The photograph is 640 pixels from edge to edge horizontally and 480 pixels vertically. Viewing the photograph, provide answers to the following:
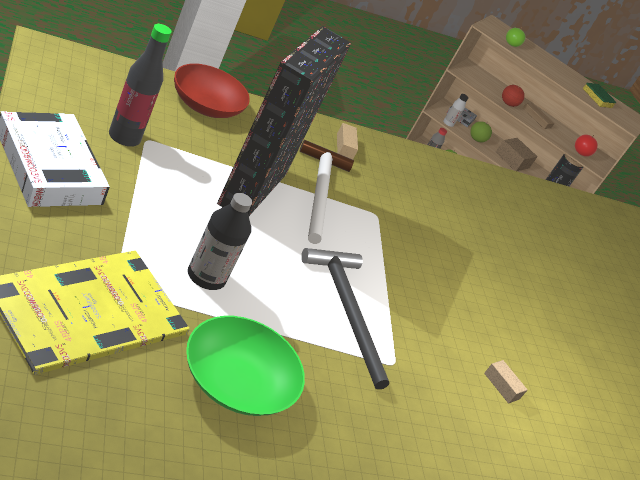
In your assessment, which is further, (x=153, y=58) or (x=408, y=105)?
(x=408, y=105)

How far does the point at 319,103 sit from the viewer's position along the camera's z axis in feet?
5.541

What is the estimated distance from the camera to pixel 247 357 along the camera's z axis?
4.622 ft

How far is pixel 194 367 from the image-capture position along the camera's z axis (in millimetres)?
1332

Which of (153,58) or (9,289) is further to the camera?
(153,58)

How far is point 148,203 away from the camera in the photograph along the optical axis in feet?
5.196

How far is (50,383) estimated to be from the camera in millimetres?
1234

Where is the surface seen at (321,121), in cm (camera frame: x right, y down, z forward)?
(0.3, -25.7, 202.4)

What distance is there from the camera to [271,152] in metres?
1.567

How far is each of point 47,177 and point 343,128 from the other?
2.332 ft

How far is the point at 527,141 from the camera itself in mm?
3414

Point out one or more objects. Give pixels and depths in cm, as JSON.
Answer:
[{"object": "bottle", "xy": [221, 244], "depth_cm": 142.9}, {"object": "bowl", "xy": [245, 365], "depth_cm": 139.6}]

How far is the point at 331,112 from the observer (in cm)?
384.9

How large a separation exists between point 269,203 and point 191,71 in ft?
1.204

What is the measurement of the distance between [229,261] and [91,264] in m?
0.209

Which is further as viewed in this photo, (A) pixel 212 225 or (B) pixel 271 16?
(B) pixel 271 16

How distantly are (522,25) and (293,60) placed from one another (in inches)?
149.46

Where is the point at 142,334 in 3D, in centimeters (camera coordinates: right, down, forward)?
(-25.6, 13.6, 134.5)
